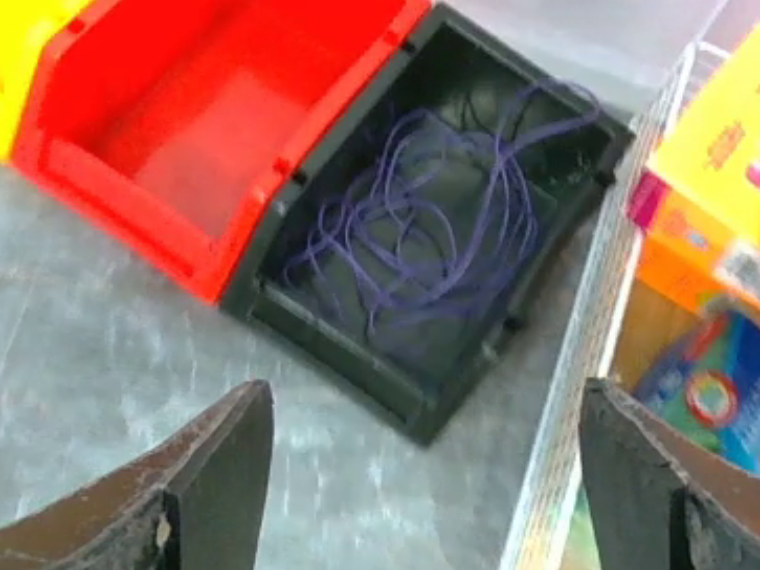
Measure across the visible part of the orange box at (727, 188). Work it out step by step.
Real span ≈ 13.0 cm
Endpoints: (711, 299), (750, 33)
Apparent span = sqrt((750 - 711)^2 + (299 - 33)^2) = 269 px
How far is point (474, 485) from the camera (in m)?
0.41
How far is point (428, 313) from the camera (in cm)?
40.7
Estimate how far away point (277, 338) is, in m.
0.38
